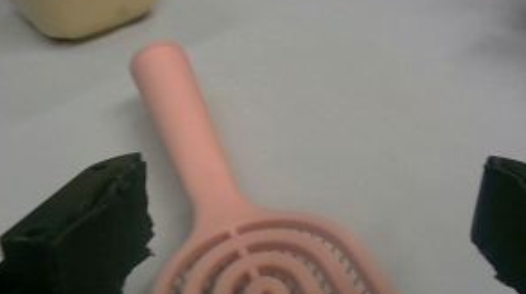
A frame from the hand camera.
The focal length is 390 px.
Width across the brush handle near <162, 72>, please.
about 23 millimetres
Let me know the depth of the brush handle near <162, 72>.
about 188 millimetres
